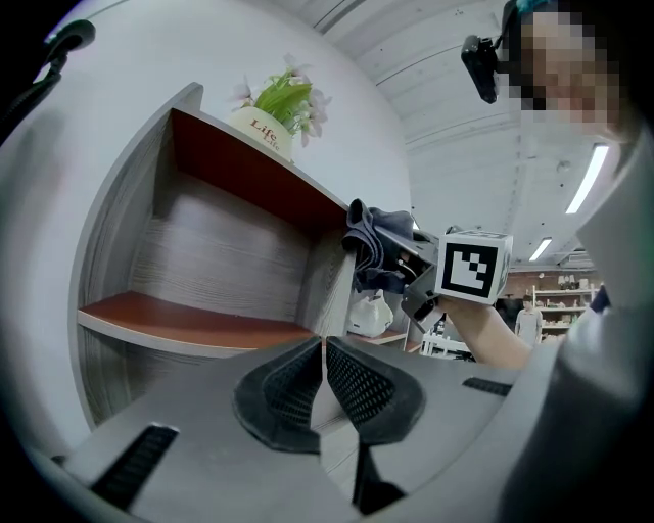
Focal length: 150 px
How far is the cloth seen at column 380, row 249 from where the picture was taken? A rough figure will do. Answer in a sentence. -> The cloth seen at column 380, row 249 appears at a camera distance of 0.23 m.
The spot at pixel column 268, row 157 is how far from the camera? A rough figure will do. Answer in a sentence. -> The z-distance from the camera to the spot at pixel column 268, row 157 is 0.15 m.
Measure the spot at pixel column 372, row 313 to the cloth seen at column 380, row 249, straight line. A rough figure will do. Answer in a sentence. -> The direct distance between the spot at pixel column 372, row 313 and the cloth seen at column 380, row 249 works out to 0.15 m.
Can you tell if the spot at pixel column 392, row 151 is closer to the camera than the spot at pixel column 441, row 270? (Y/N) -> N
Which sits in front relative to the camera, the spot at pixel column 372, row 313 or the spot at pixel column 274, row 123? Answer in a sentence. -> Of the spot at pixel column 372, row 313 and the spot at pixel column 274, row 123, nearest the camera position is the spot at pixel column 274, row 123.
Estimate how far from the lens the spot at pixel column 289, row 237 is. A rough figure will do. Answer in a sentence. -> The spot at pixel column 289, row 237 is at a depth of 0.32 m.
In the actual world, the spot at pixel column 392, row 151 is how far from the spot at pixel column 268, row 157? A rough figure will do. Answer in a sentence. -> The direct distance between the spot at pixel column 392, row 151 and the spot at pixel column 268, row 157 works out to 0.96 m.
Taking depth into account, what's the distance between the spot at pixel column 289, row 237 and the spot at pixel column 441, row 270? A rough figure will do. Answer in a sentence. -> The actual distance between the spot at pixel column 289, row 237 and the spot at pixel column 441, row 270 is close to 0.27 m.
